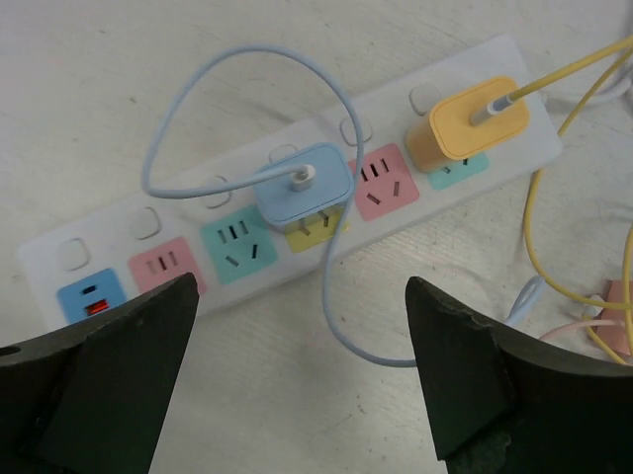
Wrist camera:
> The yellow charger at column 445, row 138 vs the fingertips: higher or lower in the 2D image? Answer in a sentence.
The yellow charger at column 445, row 138 is higher in the 2D image.
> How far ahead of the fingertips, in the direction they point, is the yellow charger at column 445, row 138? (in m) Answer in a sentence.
The approach-axis offset between the TCP and the yellow charger at column 445, row 138 is 0.066m.
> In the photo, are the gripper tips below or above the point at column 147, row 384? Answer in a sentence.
In the photo, the gripper tips are above the point at column 147, row 384.
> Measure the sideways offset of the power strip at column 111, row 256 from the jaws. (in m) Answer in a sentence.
To line the gripper up with the power strip at column 111, row 256, it needs to move 0.104m left.
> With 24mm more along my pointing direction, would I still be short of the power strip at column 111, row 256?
Yes
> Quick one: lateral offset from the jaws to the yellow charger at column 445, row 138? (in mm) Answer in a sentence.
The horizontal offset in the image from the tool tip to the yellow charger at column 445, row 138 is 64mm right.
